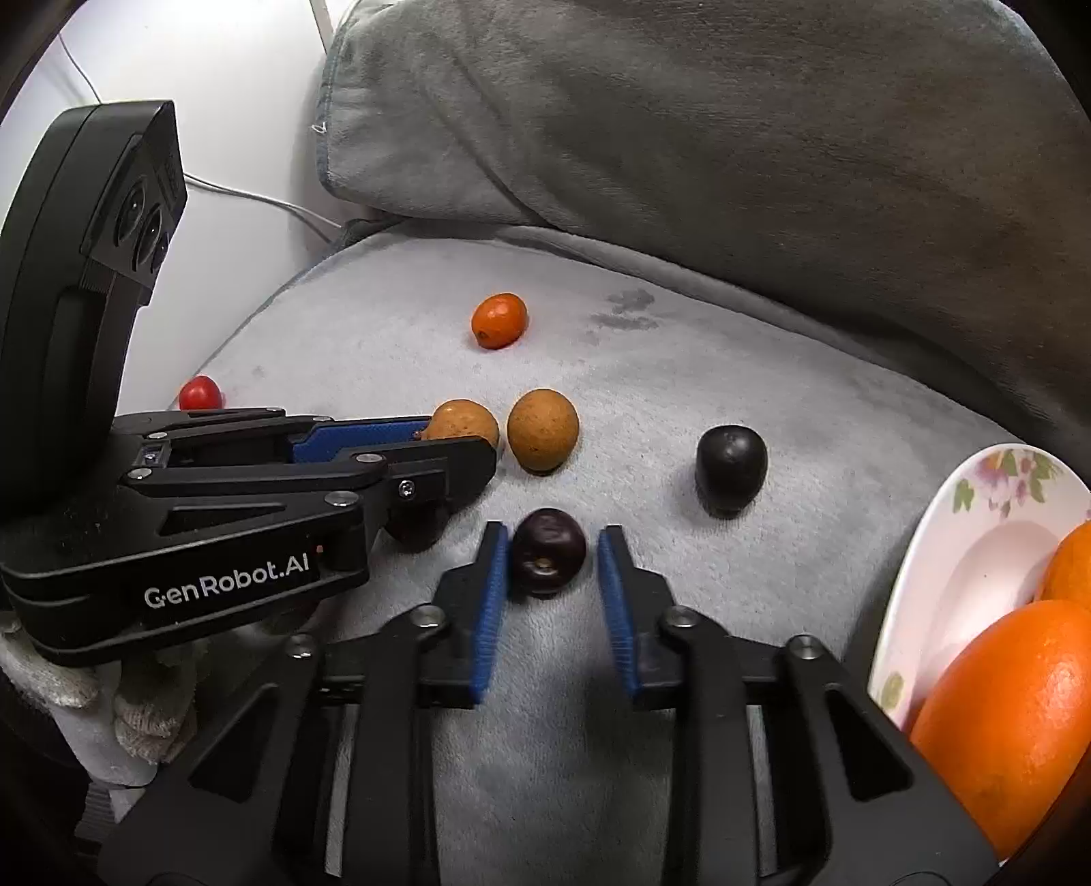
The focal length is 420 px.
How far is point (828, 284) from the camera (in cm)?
15.0
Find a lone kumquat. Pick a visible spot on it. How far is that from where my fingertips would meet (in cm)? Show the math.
Where the fingertips would meet: pixel (551, 545), depth ≈ 12.9 cm
Lone kumquat: pixel (499, 319), depth ≈ 18.7 cm
Ahead = object depth - fingertip depth = 18.7 - 12.9 = 5.8 cm
Right of the fingertips ≈ -2.3 cm
Down from the fingertips ≈ -8.7 cm
Straight-line distance = √(ahead² + right² + down²) = √(5.8² + (-2.3)² + (-8.7)²) = 10.7 cm
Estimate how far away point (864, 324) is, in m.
0.152
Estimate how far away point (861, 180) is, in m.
0.102
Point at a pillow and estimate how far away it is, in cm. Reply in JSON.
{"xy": [681, 116], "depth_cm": 13.1}
